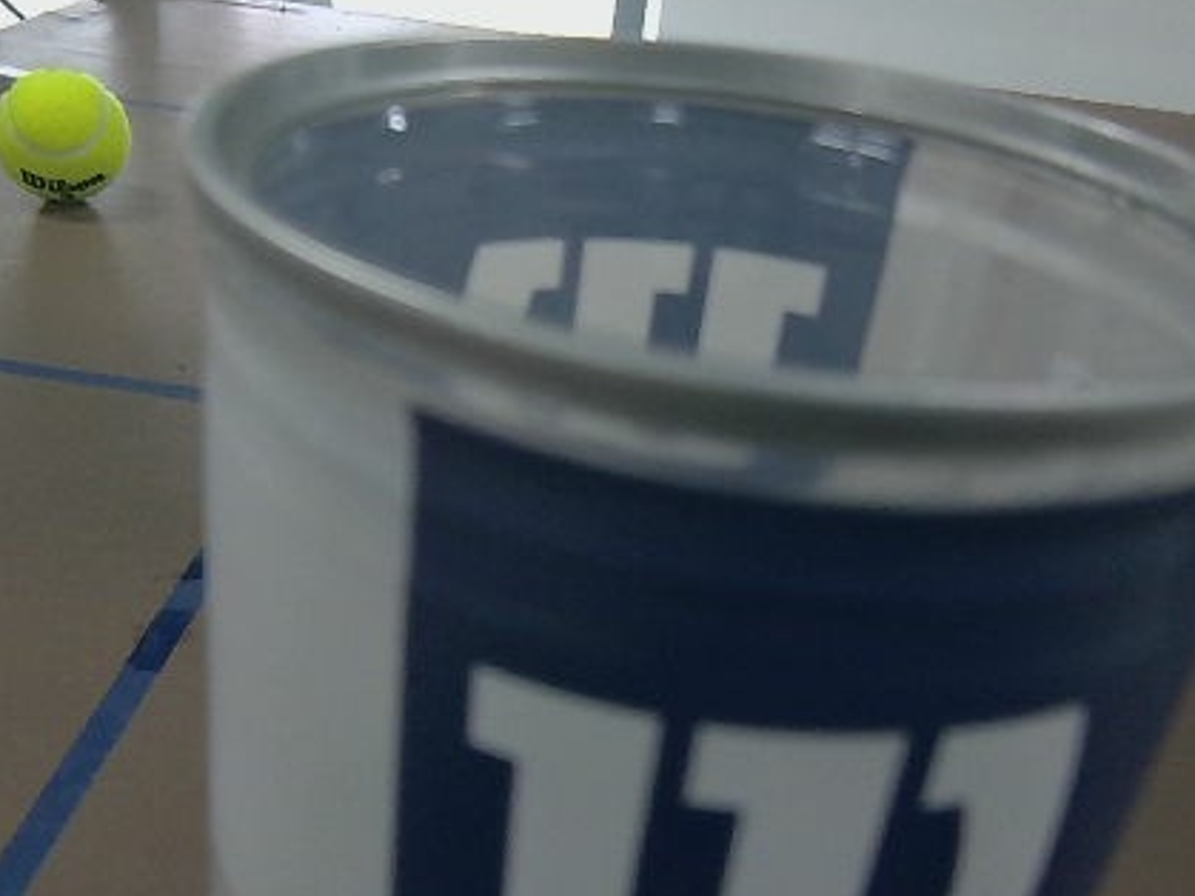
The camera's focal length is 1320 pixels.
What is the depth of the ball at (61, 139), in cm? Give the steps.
Physical size ≈ 6.6 cm
Endpoints: (61, 69), (61, 201)
Size in the image = 201 - 69 = 132 px
Depth = focal length × physical size / size in the image = 1320 × 6.6 / 132 = 66.0 cm
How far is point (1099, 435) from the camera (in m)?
0.108
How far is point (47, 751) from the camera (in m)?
0.338
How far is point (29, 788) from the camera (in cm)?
32.6
